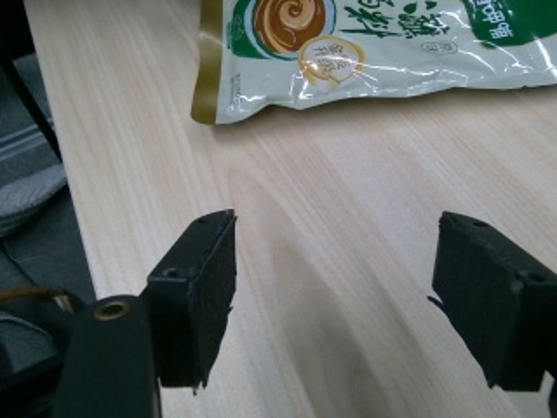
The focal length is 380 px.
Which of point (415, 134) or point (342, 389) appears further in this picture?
point (415, 134)

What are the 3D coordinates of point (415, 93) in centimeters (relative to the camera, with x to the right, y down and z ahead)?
(6.3, -5.3, 16.9)

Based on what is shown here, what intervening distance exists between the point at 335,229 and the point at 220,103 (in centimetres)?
8.2

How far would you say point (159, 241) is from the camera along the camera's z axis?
0.516 ft

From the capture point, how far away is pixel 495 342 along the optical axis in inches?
2.81

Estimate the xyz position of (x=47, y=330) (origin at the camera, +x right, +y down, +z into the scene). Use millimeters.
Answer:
(-137, 72, 233)

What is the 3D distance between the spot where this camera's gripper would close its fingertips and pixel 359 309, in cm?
3.7

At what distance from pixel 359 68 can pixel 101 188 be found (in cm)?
12.9

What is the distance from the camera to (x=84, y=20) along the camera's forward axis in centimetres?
24.3

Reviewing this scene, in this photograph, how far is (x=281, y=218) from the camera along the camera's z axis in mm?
153

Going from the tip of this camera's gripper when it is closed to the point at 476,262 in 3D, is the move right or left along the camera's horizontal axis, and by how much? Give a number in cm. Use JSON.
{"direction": "right", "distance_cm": 2.7}

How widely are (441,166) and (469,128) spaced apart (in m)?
0.024

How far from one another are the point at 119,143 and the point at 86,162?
0.057ft

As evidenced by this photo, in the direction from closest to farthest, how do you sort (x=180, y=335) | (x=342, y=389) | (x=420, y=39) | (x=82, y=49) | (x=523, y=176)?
(x=180, y=335) → (x=342, y=389) → (x=523, y=176) → (x=420, y=39) → (x=82, y=49)

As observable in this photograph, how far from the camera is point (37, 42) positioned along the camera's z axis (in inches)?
9.35

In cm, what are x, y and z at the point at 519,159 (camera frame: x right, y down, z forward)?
(9.7, -2.0, 14.6)

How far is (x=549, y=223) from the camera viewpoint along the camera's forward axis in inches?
5.21

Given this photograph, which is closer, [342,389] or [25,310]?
[342,389]

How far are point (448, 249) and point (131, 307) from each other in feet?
0.236

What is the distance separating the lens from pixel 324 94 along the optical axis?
0.171 m

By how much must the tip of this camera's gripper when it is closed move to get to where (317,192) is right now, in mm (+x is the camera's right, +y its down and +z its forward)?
(1, -13, 44)

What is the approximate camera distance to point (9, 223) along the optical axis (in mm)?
269

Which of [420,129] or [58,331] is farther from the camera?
[58,331]

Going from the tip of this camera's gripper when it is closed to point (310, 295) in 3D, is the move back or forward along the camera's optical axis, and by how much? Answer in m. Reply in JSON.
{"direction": "forward", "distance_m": 0.024}

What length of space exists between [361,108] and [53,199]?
0.237 metres

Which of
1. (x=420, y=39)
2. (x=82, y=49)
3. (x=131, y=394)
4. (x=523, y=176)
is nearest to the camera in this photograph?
(x=131, y=394)

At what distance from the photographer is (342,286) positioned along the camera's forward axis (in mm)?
135
